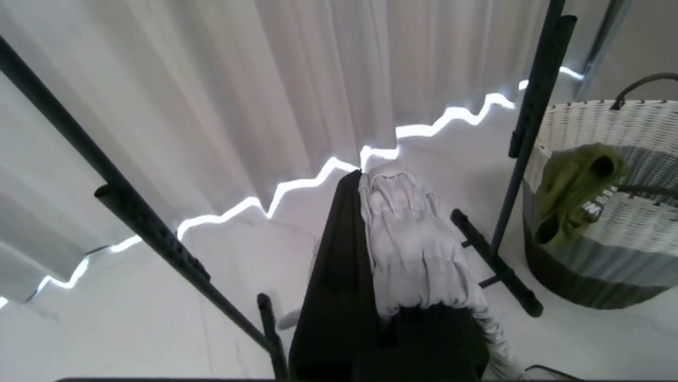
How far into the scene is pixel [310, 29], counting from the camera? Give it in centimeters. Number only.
106.0

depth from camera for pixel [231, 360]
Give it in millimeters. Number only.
1059

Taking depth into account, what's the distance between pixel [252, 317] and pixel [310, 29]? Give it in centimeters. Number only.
93.3

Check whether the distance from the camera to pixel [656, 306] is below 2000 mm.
Yes.

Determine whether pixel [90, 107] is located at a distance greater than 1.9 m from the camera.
No.

